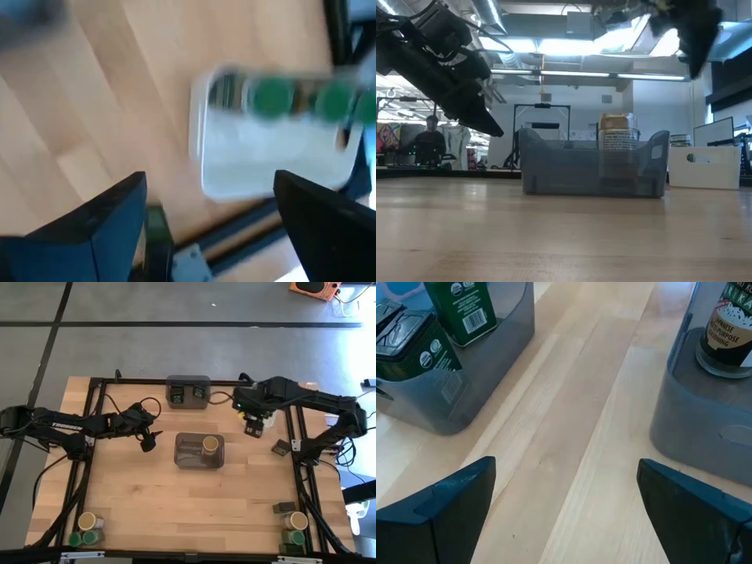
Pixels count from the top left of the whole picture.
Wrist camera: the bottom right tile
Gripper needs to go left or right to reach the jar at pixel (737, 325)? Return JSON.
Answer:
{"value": "right"}
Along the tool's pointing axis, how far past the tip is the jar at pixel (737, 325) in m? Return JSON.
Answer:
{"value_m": 0.118}
